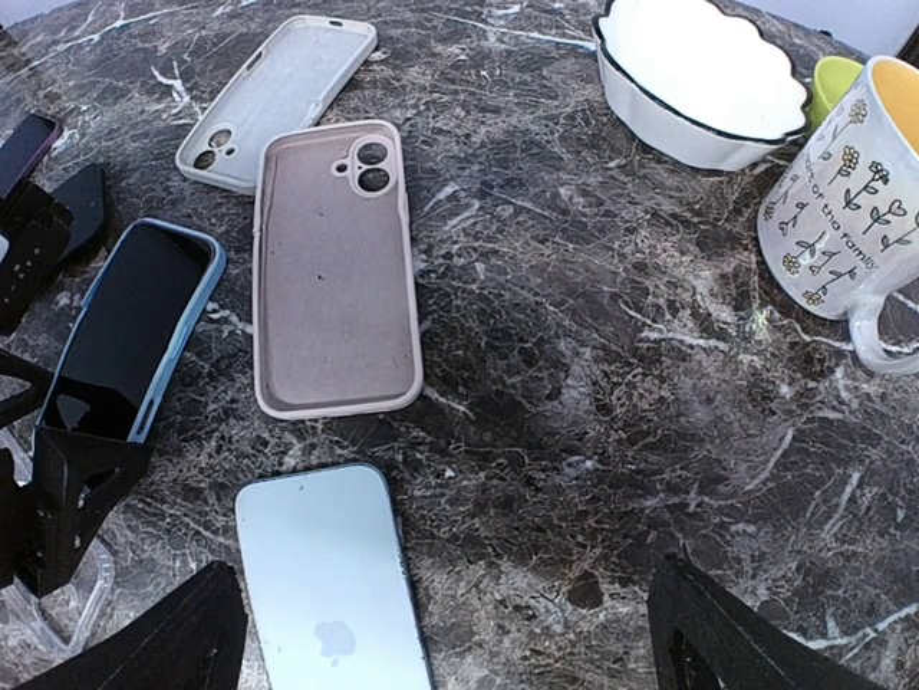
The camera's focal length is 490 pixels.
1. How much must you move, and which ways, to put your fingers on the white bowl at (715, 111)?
Go 166 mm to the right, 111 mm up and 227 mm forward.
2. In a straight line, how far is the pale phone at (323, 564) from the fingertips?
roughly 113 mm
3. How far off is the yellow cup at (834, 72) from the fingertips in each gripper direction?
Go 253 mm to the right, 155 mm up and 211 mm forward.
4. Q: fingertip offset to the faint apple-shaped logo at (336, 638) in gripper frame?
Go 46 mm to the left, 99 mm down and 45 mm forward.
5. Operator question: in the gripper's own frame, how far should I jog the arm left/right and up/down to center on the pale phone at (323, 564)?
In the tool frame, pointing the fingers straight at the pale phone at (323, 564) calls for a shift of 51 mm to the left and 75 mm down.
